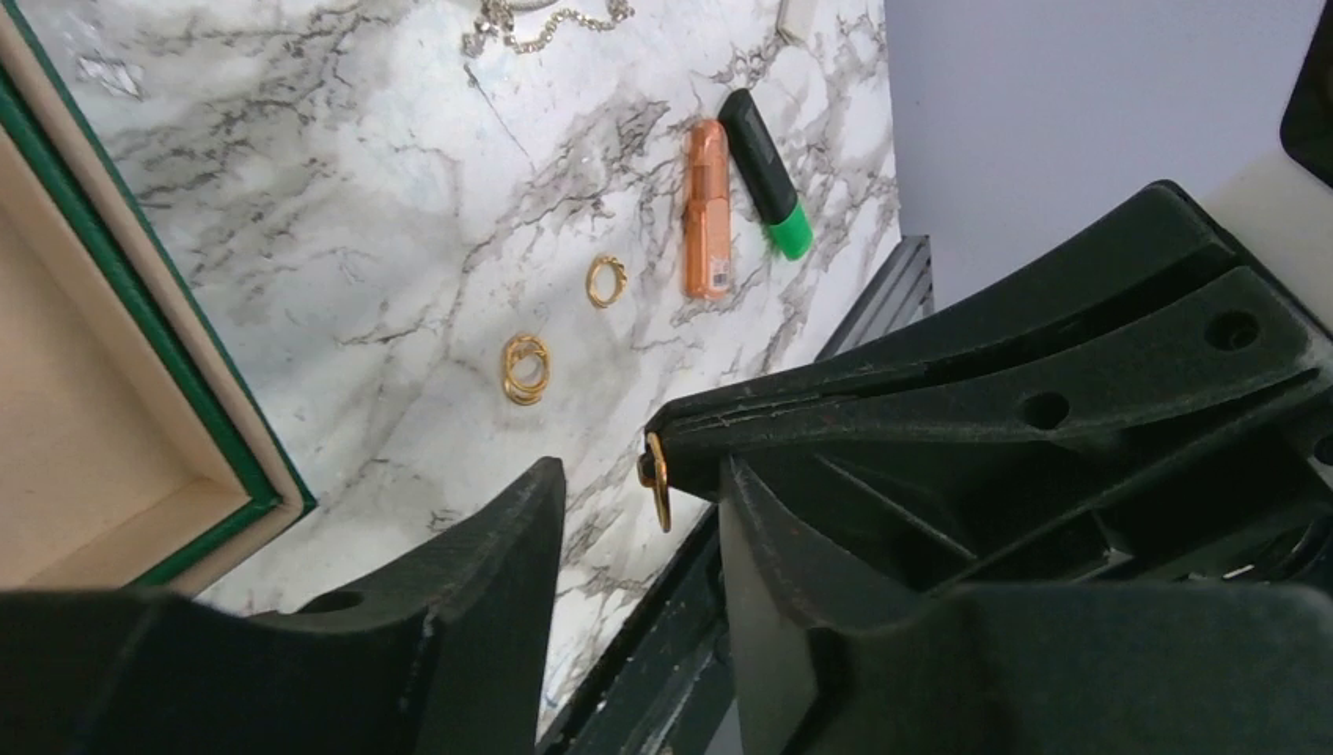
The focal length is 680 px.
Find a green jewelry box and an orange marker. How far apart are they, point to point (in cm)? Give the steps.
Green jewelry box: at (150, 480), depth ≈ 12.8 cm
Orange marker: at (709, 184), depth ≈ 32.7 cm
Difference in the image plane ≈ 16.4 cm
Depth difference = 32.7 − 12.8 = 19.9 cm
Straight-line distance = √(difference in the image plane² + depth difference²) = √(16.4² + 19.9²) = 25.8 cm
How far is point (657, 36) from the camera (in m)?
0.295
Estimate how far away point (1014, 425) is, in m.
0.131
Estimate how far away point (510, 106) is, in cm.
23.6
